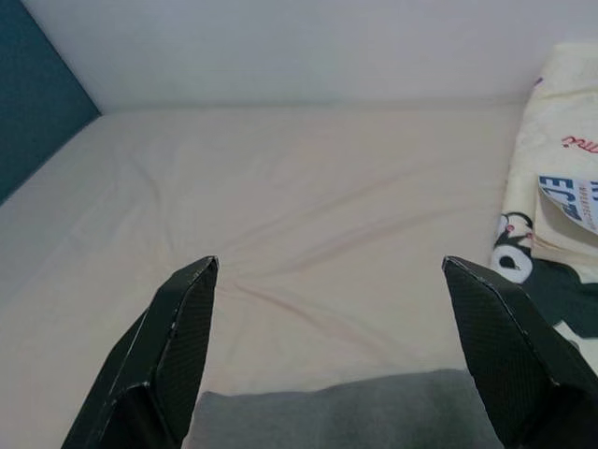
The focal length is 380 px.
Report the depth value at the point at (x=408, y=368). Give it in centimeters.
about 44.0 cm
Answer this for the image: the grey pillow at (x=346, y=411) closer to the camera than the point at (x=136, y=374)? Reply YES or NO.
NO
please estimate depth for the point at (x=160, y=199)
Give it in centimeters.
about 80.3 cm
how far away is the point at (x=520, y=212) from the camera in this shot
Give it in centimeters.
about 51.5 cm
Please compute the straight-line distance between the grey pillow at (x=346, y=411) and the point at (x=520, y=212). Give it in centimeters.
about 35.4 cm
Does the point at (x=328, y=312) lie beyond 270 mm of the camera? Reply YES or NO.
YES
